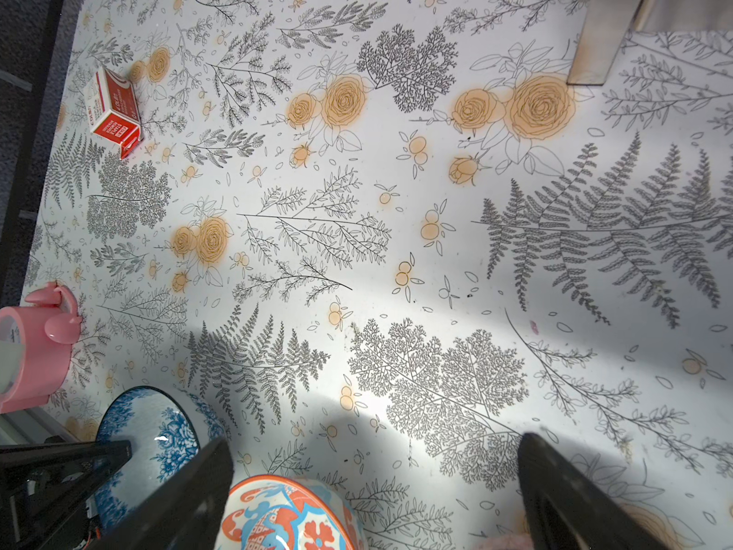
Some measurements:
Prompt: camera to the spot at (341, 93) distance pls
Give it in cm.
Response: About 25.8 cm.

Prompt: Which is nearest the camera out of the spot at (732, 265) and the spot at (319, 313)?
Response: The spot at (732, 265).

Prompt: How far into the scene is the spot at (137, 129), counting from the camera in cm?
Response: About 36.4 cm.

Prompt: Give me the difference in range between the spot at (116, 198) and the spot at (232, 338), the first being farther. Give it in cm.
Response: About 8.9 cm.

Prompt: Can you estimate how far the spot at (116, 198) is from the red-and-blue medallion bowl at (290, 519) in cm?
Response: About 38.0 cm.

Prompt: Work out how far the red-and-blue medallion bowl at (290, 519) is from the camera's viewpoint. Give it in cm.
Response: About 23.0 cm.

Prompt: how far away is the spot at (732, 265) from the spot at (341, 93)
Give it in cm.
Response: About 27.1 cm.

